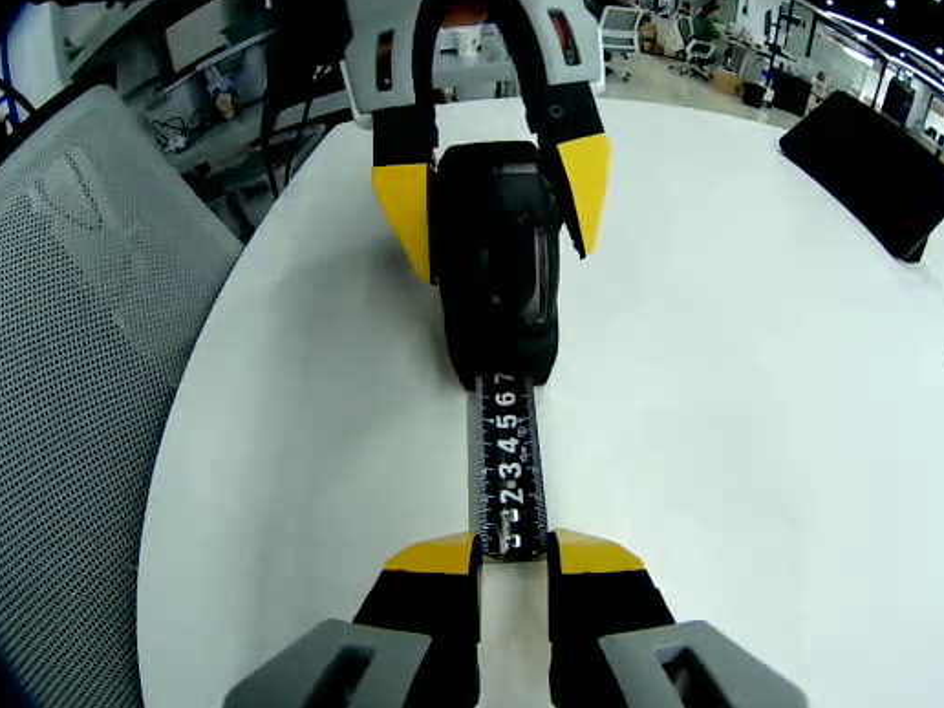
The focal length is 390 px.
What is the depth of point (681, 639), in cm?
4.9
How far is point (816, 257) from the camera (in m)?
0.224
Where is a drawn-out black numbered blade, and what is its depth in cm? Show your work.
Pixel: (511, 487)
Edge pixels: (478, 469), (540, 464)
Size in the image = √((540 − 478)² + (469 − 464)²) = 62 px
Physical size ≈ 2.2 cm
Depth = focal length × physical size / size in the image = 390 × 2.2 / 62 = 13.8 cm
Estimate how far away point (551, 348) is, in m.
0.149
